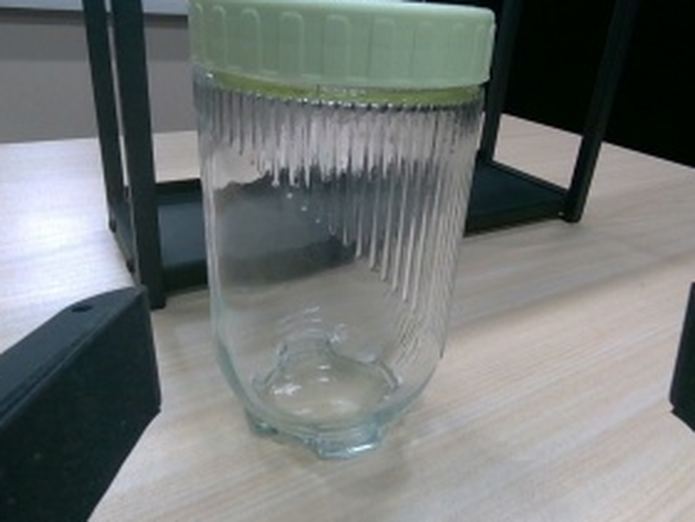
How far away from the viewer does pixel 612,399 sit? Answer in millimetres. 210mm
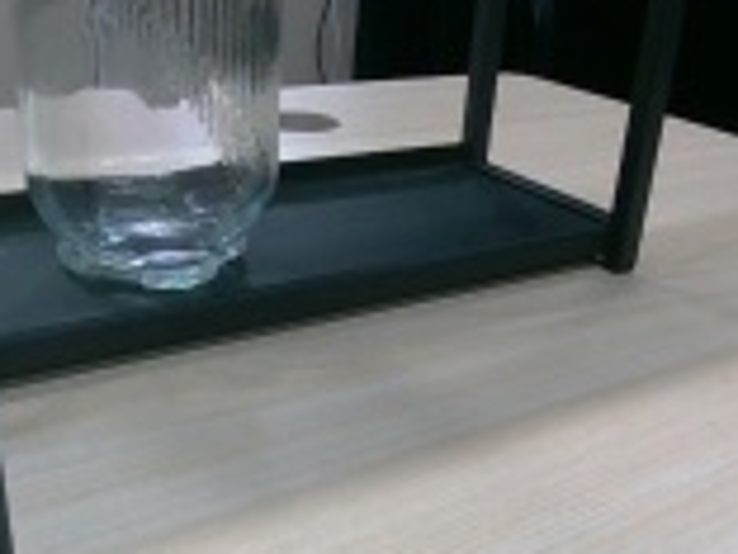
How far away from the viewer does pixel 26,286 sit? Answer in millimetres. 325mm
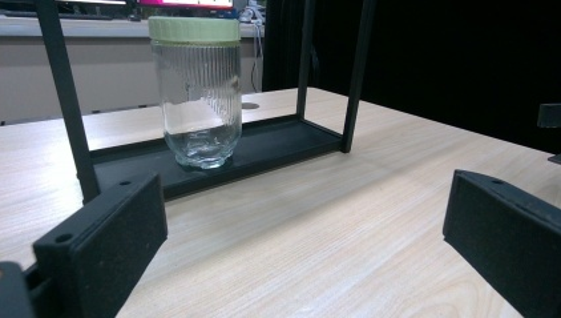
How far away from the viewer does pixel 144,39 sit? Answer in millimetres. 1493mm
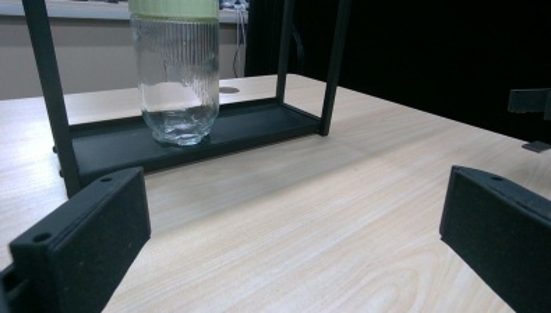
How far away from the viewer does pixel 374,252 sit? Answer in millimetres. 215mm
